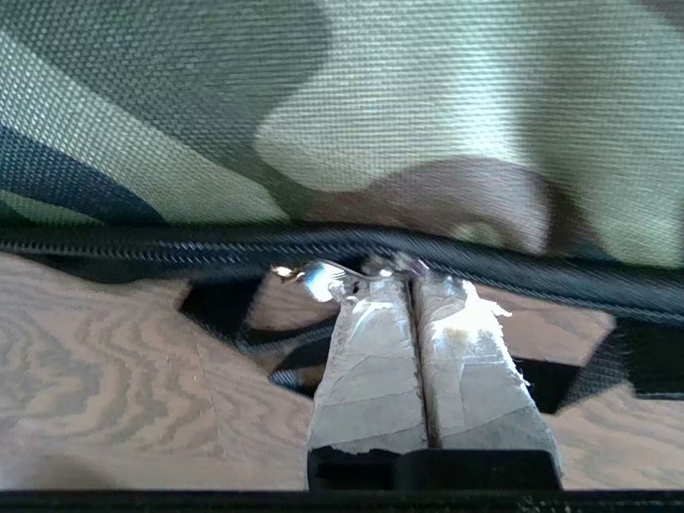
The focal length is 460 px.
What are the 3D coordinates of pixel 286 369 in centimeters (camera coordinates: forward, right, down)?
(30.7, -3.6, 7.5)

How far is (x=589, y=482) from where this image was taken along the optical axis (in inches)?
10.43

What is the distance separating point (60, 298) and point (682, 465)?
1.411 feet

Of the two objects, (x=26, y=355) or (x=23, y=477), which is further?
(x=23, y=477)

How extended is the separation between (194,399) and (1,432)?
239 millimetres

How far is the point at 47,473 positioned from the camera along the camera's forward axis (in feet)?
1.458

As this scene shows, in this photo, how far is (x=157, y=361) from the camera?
0.350 metres

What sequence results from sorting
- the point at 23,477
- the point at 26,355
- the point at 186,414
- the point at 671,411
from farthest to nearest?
the point at 23,477
the point at 26,355
the point at 186,414
the point at 671,411

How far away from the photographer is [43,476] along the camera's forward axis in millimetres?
448

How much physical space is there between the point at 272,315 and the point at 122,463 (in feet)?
0.735

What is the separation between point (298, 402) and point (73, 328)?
19.3 centimetres

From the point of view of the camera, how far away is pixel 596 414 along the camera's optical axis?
0.819 feet

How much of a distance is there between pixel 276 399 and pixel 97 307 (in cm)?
15.3

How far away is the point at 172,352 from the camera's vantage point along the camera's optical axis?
0.341 meters

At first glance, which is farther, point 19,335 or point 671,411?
point 19,335

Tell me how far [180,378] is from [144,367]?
0.104ft

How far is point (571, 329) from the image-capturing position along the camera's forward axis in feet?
0.787

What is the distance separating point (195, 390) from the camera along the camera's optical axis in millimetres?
346

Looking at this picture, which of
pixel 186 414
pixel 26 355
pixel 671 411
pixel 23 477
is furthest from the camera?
pixel 23 477

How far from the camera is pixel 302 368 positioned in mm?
302

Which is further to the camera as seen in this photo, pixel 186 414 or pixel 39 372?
pixel 39 372

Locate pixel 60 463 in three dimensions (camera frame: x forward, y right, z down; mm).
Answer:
(432, -259, 191)

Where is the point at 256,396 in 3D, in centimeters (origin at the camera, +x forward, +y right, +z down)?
(32.8, -6.0, 9.9)
